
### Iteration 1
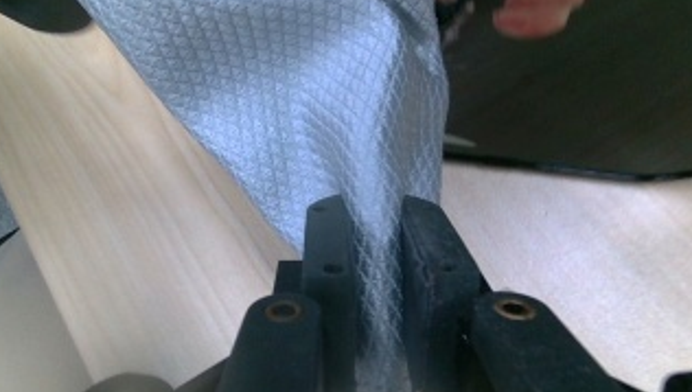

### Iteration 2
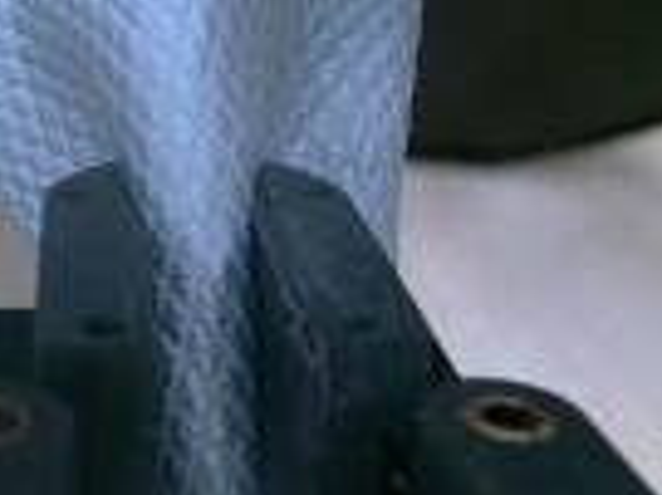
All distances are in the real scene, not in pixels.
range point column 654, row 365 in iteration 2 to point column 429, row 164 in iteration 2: 5.8 cm
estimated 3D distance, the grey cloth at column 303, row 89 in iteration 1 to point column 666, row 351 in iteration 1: 14.5 cm
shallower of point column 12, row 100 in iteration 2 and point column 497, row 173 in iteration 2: point column 12, row 100 in iteration 2
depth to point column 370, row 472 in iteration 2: 7.4 cm
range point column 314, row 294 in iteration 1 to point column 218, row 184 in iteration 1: 13.1 cm
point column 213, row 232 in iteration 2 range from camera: 8.4 cm
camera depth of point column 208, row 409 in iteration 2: 8.4 cm
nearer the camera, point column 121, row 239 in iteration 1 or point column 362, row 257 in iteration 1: point column 362, row 257 in iteration 1
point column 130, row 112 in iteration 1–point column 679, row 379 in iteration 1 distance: 21.2 cm
